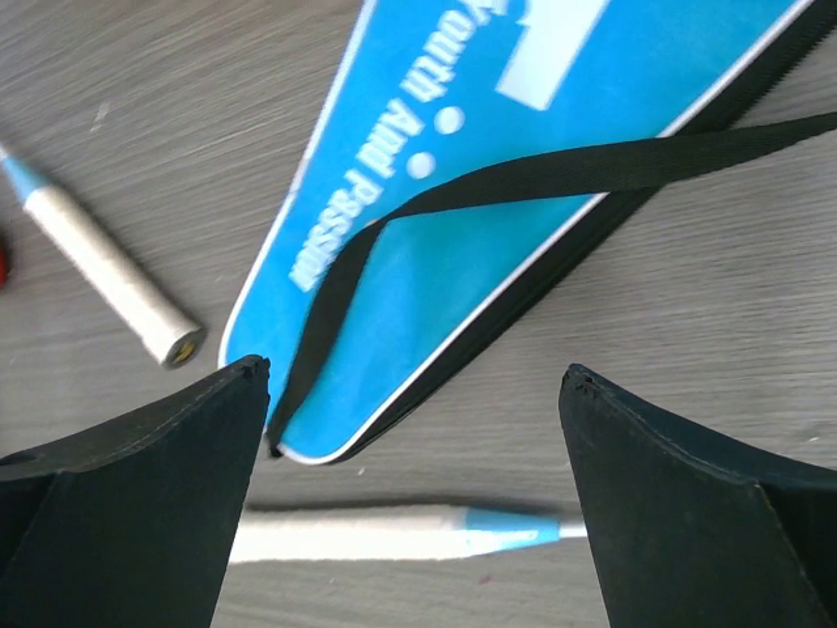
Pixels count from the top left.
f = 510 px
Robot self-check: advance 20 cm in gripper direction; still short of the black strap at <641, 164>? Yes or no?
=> No
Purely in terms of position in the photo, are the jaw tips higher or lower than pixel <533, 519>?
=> Higher
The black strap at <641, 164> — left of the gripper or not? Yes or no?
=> No
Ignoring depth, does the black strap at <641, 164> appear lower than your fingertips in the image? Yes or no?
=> No
